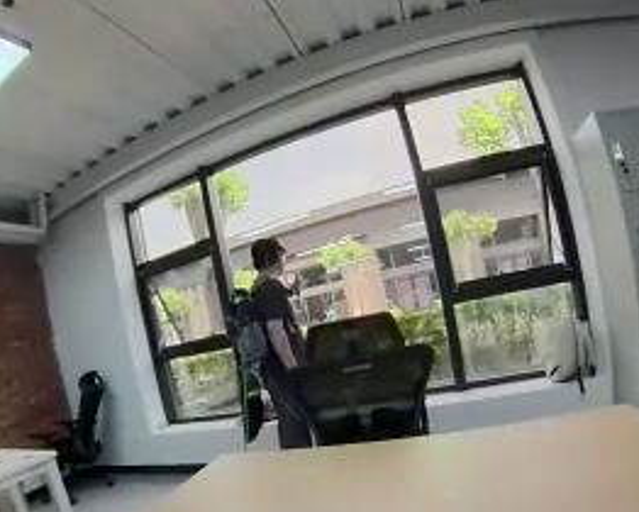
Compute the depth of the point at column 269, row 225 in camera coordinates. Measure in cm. 283.8 centimeters.
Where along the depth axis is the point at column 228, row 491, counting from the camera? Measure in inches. 23.7 inches.
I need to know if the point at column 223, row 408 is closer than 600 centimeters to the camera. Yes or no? Yes.
